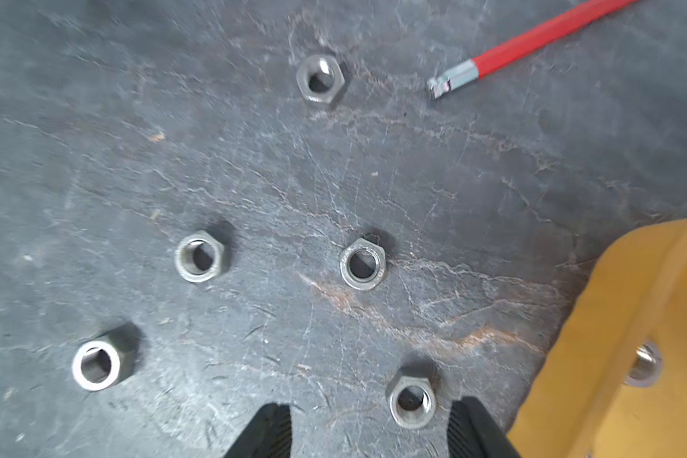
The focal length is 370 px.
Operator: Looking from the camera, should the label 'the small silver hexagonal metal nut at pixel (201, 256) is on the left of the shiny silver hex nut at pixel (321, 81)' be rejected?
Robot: no
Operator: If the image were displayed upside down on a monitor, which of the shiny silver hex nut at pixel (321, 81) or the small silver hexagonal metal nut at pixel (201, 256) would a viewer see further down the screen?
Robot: the shiny silver hex nut
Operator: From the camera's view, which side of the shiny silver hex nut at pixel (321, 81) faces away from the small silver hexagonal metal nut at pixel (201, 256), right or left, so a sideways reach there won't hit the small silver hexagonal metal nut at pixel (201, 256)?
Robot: right
